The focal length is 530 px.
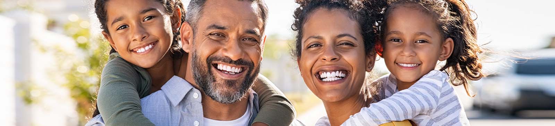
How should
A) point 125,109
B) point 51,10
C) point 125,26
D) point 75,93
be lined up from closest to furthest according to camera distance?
point 125,109 < point 125,26 < point 75,93 < point 51,10

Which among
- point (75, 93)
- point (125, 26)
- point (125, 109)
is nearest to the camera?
point (125, 109)

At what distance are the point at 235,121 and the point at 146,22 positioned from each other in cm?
77

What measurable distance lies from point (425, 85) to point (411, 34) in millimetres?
291

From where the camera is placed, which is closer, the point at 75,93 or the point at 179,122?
the point at 179,122

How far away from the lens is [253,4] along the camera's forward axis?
9.19ft

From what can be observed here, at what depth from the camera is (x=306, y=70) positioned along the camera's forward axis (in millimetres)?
2801

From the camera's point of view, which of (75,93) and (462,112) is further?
(75,93)

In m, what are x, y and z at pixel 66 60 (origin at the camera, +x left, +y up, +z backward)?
(3.27, 0.05, -8.29)

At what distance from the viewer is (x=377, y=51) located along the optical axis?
295 centimetres

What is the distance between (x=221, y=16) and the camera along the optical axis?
274 cm

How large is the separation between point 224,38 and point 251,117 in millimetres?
501

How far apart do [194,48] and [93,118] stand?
0.64 m

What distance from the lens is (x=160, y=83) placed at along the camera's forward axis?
10.4 ft

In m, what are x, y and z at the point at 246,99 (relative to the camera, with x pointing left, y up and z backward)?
(0.17, -0.20, -2.95)

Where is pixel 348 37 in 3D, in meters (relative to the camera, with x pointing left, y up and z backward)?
(-0.36, 0.13, -2.71)

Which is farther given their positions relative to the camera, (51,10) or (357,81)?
(51,10)

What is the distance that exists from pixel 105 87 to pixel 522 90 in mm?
13762

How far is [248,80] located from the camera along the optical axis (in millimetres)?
2785

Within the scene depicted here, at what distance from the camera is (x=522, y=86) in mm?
14406

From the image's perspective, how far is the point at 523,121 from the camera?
13406 mm

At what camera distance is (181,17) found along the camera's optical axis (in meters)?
3.32

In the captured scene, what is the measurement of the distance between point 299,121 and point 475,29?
3.80 feet
